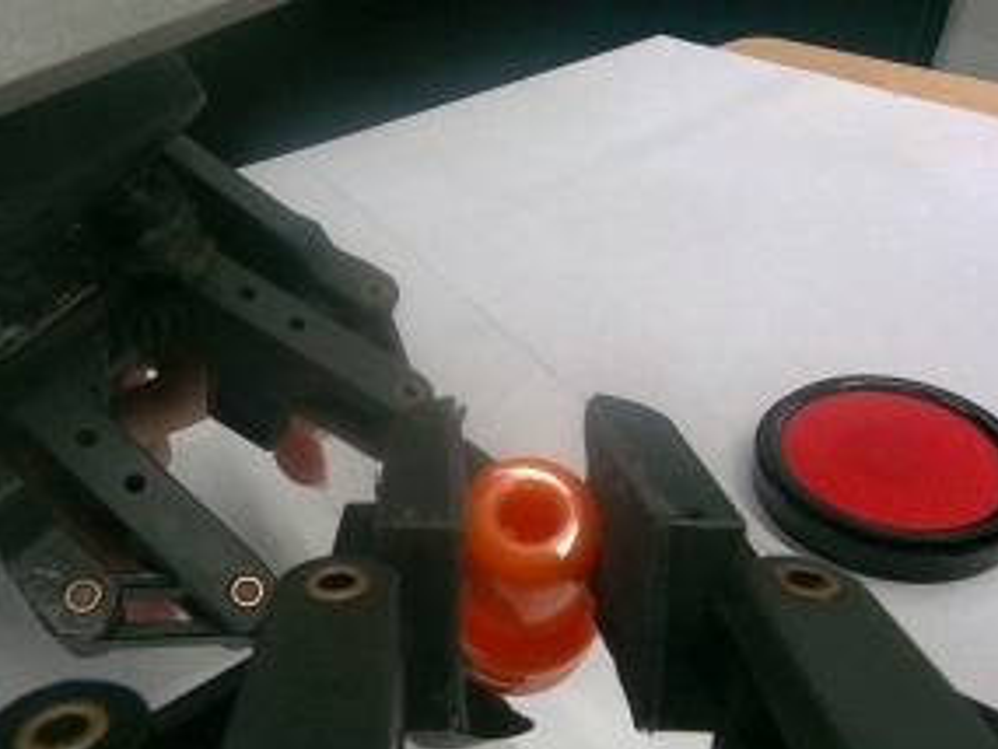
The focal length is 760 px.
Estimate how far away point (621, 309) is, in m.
0.30
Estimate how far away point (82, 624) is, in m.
0.10
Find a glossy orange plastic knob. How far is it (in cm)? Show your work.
Position in the image: (534, 530)
Opposite edges: (528, 692), (535, 461)
Apparent span = sqrt((535 - 528)**2 + (692 - 461)**2) = 231 px
True span ~ 2.9 cm
Depth = focal length * true span / apparent span = 760 * 2.9 / 231 = 9.5 cm
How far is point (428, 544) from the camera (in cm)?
7.3
